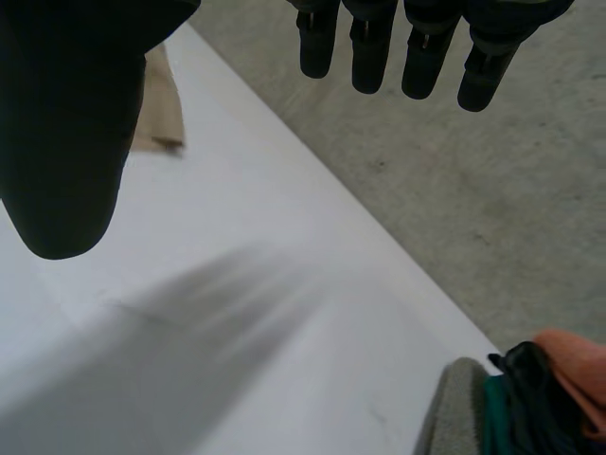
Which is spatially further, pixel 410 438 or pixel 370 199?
pixel 370 199

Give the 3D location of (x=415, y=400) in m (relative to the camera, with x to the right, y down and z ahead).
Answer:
(0.114, 0.174, 0.366)

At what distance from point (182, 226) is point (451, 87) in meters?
0.479

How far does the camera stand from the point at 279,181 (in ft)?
1.684

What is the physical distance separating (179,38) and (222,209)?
0.463 metres

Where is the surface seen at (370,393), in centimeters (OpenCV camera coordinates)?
(6.3, 14.9, 32.7)

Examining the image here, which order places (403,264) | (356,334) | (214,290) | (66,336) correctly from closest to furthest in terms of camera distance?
(66,336)
(214,290)
(356,334)
(403,264)

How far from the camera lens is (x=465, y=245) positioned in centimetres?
62.3

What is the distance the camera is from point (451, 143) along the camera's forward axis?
0.600 meters

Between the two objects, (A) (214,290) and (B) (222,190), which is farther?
(B) (222,190)

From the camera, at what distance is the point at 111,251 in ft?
0.841

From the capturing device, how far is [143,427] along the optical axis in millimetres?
192

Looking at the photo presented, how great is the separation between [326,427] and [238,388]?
0.076 m

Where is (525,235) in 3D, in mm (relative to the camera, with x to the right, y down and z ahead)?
(355, 17, 581)

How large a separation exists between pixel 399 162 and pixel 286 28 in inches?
12.62

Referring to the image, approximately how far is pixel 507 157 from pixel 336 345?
42.2cm

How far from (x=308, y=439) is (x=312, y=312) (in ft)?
0.391

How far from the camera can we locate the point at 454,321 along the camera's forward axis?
587 mm

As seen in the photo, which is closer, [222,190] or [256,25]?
[222,190]

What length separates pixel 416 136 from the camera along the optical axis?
0.621m

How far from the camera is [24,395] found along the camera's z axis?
0.562 feet

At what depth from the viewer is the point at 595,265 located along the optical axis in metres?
0.547

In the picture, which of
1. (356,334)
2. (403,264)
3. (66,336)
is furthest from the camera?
(403,264)
